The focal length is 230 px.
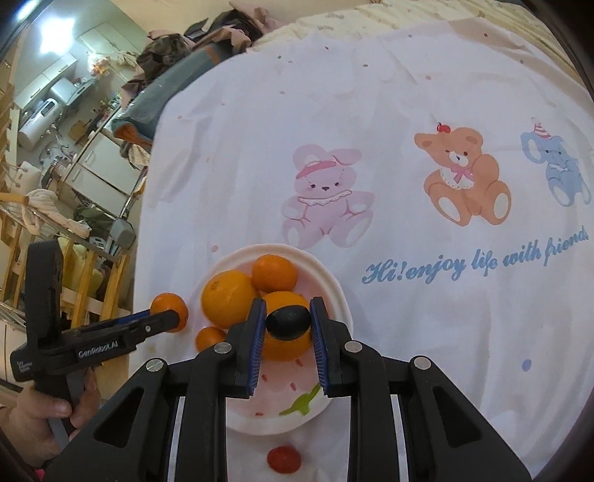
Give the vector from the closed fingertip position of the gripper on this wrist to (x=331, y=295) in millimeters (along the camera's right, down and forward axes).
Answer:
(37, 6, 66)

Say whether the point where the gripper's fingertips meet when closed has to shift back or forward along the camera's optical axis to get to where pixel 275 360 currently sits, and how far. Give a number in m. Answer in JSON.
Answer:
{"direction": "forward", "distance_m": 0.053}

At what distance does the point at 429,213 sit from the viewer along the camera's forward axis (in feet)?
0.61

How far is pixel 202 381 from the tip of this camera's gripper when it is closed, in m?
0.08

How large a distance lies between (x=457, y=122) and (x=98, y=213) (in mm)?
2545

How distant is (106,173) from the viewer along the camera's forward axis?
1.76 meters

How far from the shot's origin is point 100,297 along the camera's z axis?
53.41 inches

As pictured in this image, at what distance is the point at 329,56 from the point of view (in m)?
0.38

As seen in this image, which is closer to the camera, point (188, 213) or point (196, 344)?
point (196, 344)

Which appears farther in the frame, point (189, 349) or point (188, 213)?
point (188, 213)

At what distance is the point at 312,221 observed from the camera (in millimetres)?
250

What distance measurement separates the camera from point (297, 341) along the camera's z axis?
17.0 centimetres

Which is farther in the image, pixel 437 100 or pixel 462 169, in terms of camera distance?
pixel 437 100

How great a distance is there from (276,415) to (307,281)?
0.437 feet

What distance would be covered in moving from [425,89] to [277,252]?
1.061ft

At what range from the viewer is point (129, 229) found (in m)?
1.58

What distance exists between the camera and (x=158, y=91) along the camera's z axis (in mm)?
381

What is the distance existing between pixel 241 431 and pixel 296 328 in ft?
0.48

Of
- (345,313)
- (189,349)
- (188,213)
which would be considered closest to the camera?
(345,313)

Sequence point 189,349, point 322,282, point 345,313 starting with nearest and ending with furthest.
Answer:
point 345,313
point 322,282
point 189,349

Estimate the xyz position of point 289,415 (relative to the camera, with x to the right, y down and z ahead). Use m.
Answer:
(0.001, 0.147, 0.160)

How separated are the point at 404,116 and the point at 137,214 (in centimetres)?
221.3

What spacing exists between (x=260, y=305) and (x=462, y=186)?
0.22 metres

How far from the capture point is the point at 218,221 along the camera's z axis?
0.31 m

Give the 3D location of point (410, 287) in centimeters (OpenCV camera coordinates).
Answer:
(10.2, 3.5, 17.1)

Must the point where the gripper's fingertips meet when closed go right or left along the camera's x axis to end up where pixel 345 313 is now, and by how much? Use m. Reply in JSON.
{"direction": "right", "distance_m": 0.046}

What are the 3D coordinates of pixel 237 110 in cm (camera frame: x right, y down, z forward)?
(-10.8, -28.8, 41.4)
